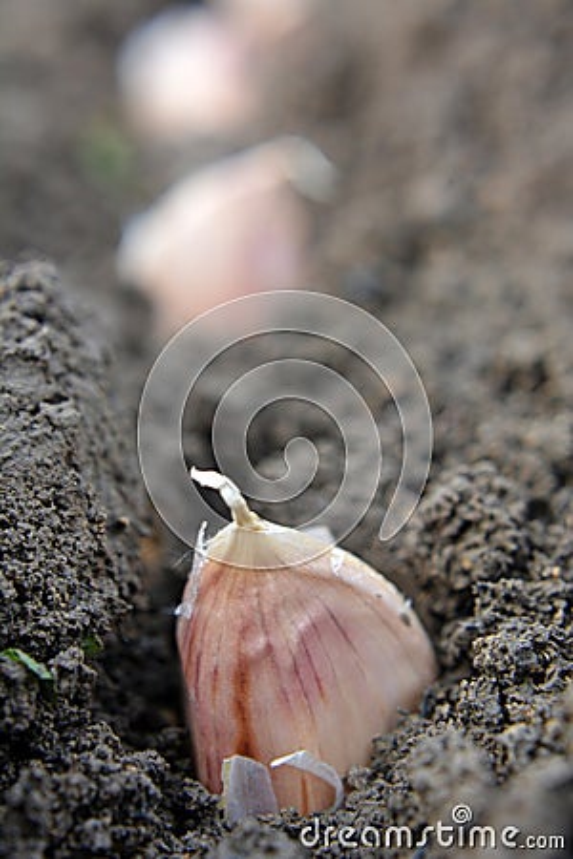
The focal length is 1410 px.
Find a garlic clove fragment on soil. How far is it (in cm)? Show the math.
Pixel: (293, 653)
Endpoints: (216, 474), (331, 802)
Size in pixels = √((331 − 216)² + (802 − 474)²) = 348 px
Physical size ≈ 3.2 cm
Distance = focal length × physical size / size in pixels = 1410 × 3.2 / 348 = 13.0 cm
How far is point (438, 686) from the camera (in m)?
0.138
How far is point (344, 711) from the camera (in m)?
0.132
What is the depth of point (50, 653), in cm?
12.6
